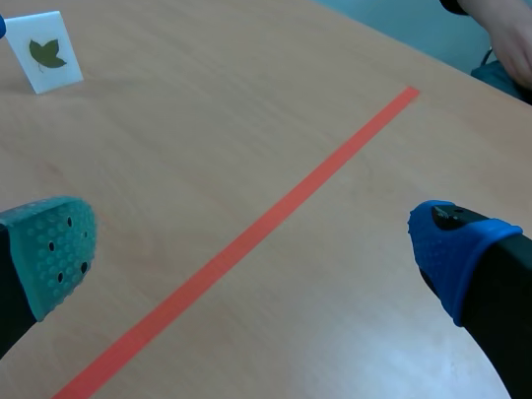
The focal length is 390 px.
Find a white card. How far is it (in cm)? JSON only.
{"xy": [37, 37], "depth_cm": 44.0}
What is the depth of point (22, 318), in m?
0.088
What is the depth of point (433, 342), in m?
0.345
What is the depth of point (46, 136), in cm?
45.4
